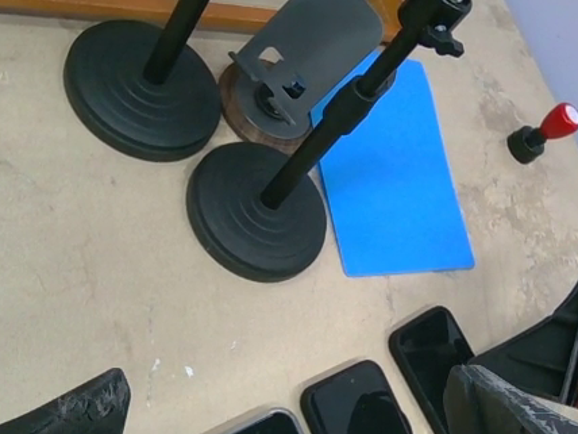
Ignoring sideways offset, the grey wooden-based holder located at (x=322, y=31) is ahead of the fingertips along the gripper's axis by 33.0 cm.
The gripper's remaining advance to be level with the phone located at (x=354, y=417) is 12.6 cm.
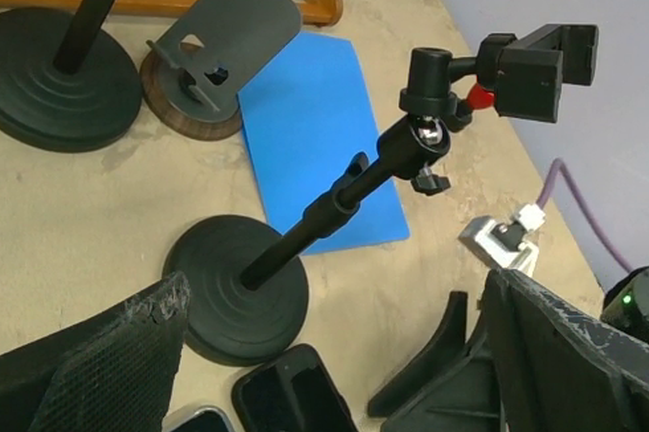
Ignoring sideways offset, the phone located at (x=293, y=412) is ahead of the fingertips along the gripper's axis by 6.9 cm.
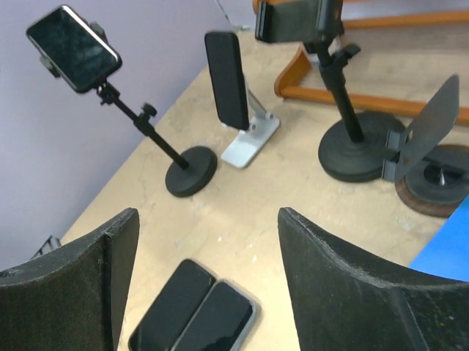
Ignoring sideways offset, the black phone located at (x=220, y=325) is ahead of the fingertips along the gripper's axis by 2.2 cm.
